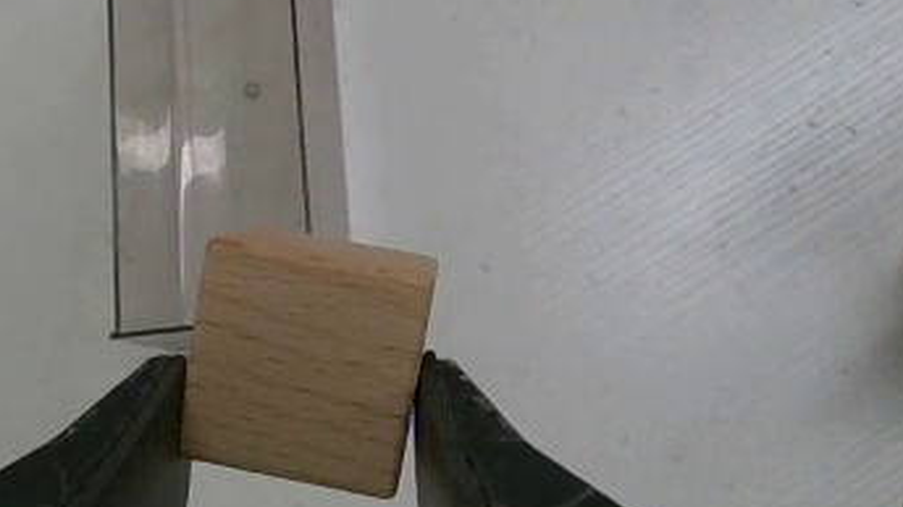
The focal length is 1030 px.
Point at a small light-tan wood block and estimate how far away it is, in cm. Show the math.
Position in the image: (311, 324)
Endpoints: (193, 339), (416, 378)
Apparent size = sqrt((416 - 193)**2 + (378 - 339)**2) = 226 px
Real size ~ 3.0 cm
Distance from the camera = focal length * real size / apparent size = 1030 * 3.0 / 226 = 13.7 cm
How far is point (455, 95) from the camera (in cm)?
42.7
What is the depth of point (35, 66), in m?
0.484
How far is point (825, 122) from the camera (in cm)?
38.7
